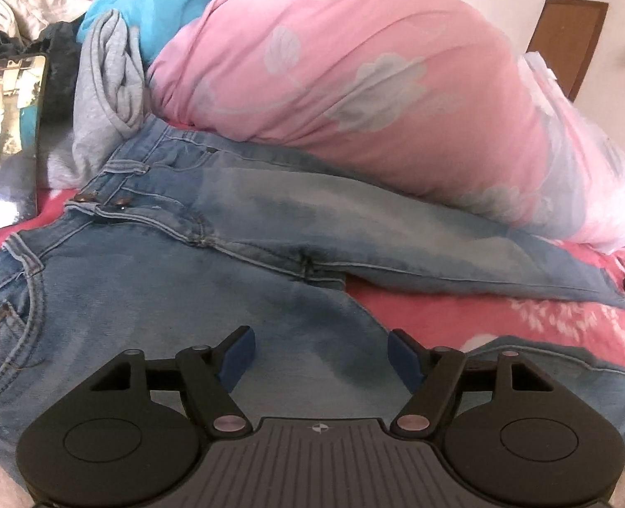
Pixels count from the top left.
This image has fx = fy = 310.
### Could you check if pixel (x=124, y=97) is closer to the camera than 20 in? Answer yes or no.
yes

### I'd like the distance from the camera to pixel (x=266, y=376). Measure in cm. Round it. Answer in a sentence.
Relative to the camera, pixel (x=266, y=376) sits at a depth of 14 cm.

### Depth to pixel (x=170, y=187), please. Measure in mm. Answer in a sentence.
Pixel (x=170, y=187) appears at a camera distance of 224 mm.

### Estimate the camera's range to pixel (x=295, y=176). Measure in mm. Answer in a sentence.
Pixel (x=295, y=176) is at a depth of 274 mm.

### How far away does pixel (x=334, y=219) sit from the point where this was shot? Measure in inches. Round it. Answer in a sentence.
The z-distance from the camera to pixel (x=334, y=219) is 10 in.

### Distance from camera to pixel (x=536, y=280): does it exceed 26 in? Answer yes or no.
no

